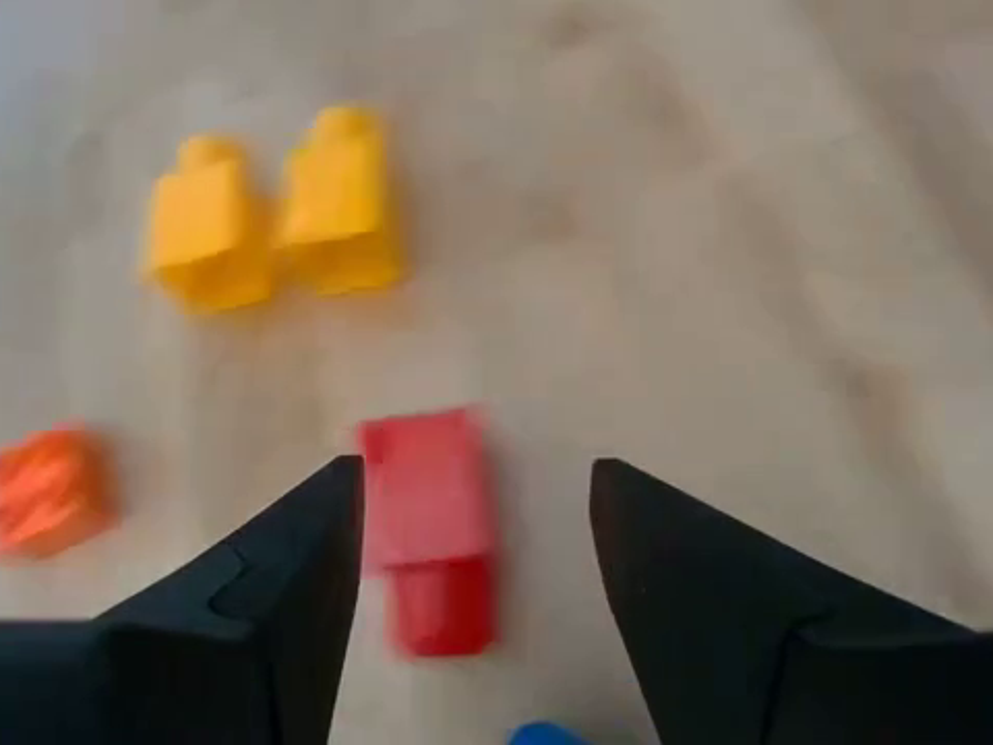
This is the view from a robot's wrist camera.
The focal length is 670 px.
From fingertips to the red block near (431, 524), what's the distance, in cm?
5.2 cm
